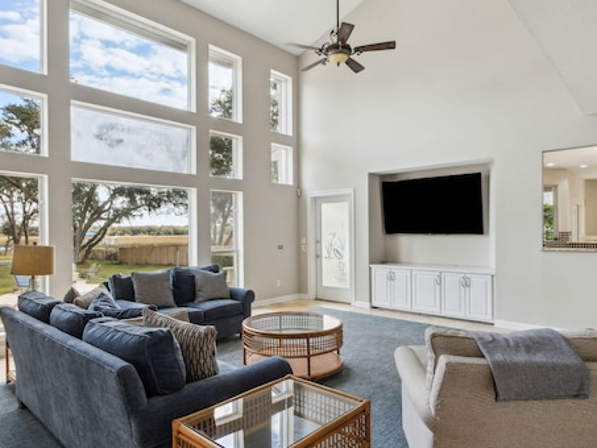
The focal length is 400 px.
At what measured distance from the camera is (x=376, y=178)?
22.8 feet

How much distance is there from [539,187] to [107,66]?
5.91 m

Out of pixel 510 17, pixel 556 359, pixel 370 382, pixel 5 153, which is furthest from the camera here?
pixel 510 17

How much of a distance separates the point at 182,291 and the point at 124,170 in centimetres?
187

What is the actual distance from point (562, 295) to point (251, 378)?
455 cm

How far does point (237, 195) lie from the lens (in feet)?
22.5

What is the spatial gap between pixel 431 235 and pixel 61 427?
5674mm

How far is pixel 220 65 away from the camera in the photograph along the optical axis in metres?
6.78

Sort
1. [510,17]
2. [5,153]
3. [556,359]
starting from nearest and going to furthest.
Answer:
1. [556,359]
2. [5,153]
3. [510,17]

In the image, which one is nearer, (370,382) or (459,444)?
(459,444)

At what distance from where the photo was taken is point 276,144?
24.6 ft

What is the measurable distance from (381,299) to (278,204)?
254cm

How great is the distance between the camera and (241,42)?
6907mm

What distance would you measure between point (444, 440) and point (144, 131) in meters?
5.45

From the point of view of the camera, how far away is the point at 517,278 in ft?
17.4

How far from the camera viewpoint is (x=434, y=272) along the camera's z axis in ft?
19.6

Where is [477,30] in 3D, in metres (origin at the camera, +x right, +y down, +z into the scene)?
(2.51, -2.70, 5.64)

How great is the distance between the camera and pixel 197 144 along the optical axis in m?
6.20

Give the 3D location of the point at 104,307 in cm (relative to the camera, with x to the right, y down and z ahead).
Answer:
(-145, 63, 294)

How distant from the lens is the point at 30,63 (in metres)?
4.64

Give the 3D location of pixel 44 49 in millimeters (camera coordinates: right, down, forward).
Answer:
(-3021, -2068, 4724)

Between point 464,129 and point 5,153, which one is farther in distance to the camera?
point 464,129
